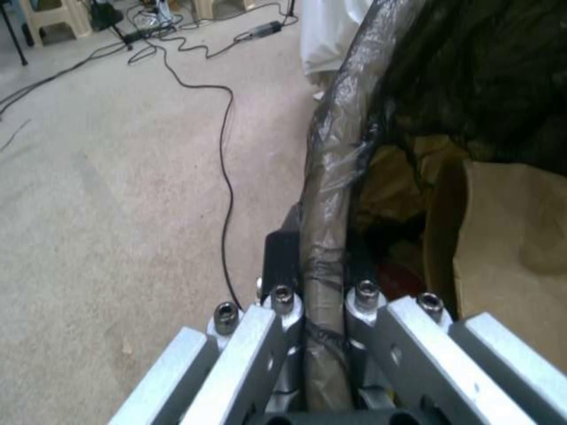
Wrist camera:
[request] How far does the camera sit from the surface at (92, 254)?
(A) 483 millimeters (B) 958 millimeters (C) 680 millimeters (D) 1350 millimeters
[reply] C
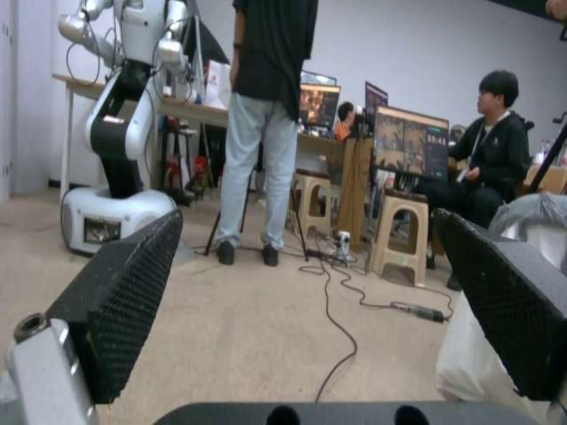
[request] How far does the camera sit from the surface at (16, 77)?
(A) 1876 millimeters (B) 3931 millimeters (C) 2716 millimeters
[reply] A
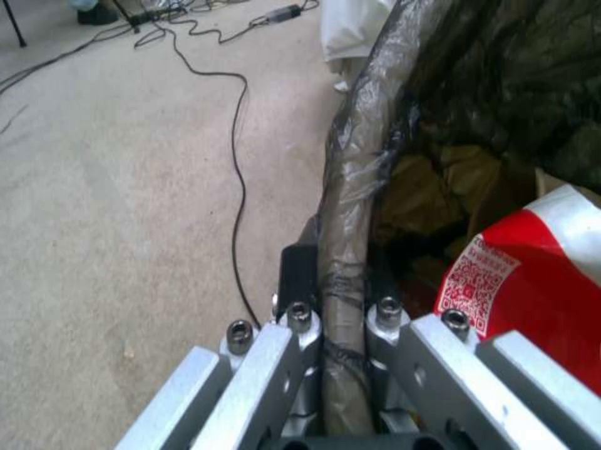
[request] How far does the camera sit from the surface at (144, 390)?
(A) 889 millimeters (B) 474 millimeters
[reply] B
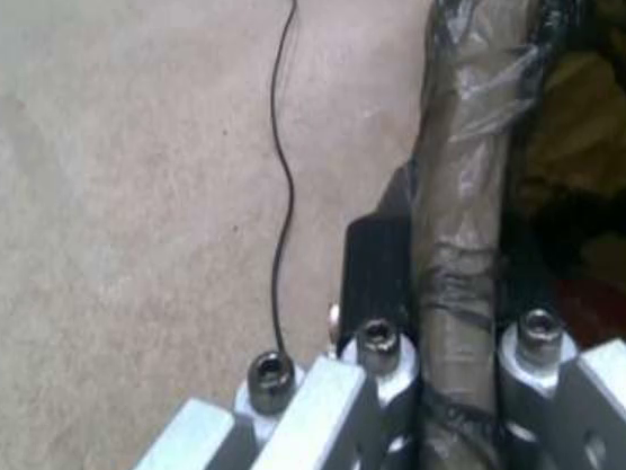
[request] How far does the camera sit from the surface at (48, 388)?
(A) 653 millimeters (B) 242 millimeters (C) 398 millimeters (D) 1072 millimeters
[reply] A
